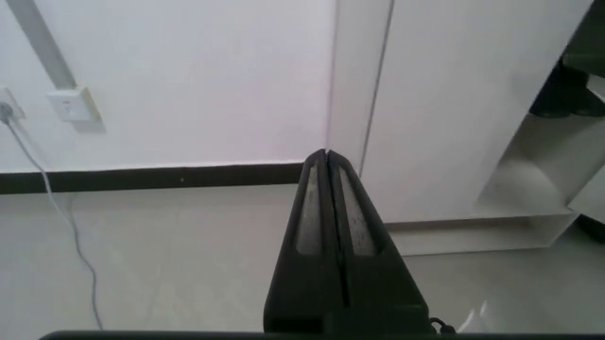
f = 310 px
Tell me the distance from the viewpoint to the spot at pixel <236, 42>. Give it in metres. Roughly 0.594 m.
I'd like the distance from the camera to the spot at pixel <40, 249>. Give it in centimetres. The spot at pixel <40, 249> sits about 67.4 cm away.
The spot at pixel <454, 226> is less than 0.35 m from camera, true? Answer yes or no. no
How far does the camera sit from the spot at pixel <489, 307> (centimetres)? 62.4 cm, roughly.
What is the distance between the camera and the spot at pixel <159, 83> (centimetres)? 63.1 cm or so.
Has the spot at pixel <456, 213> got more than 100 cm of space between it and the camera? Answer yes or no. no
